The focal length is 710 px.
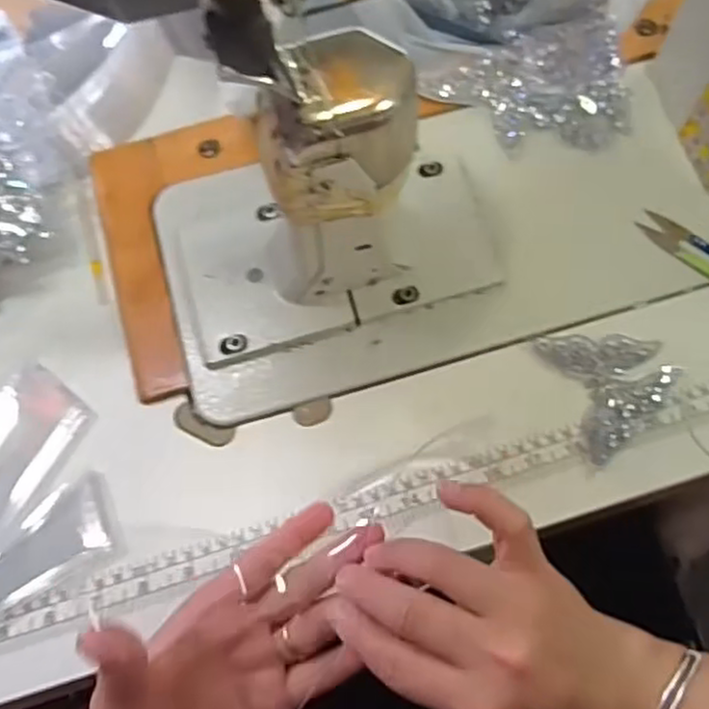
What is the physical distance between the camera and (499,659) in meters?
0.29

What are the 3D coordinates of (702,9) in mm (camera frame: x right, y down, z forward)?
(214, -212, 416)

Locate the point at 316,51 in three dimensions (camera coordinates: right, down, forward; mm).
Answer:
(-16, -134, 312)

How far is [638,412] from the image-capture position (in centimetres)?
41.6

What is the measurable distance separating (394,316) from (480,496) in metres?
0.17

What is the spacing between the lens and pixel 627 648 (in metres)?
0.33

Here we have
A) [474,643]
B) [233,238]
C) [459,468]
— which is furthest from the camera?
[233,238]

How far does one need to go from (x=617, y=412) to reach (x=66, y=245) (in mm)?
389

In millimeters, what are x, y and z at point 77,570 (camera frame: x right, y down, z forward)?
(-156, 122, 416)

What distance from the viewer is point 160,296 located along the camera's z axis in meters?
0.48

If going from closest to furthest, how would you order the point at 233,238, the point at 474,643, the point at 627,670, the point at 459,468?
the point at 474,643, the point at 627,670, the point at 459,468, the point at 233,238

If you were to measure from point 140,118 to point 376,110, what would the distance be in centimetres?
32.1

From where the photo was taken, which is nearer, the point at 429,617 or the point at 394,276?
the point at 429,617

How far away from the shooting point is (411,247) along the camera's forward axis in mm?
470

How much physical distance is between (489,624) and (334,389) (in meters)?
0.19

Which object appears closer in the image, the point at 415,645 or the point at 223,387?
the point at 415,645

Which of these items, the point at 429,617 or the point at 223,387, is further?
the point at 223,387

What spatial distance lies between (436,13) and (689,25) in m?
0.17

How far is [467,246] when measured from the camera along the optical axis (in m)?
0.47

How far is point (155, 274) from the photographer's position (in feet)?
1.58

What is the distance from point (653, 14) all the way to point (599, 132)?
0.16 meters

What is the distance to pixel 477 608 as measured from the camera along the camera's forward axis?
0.29m

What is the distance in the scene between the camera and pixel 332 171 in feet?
1.07
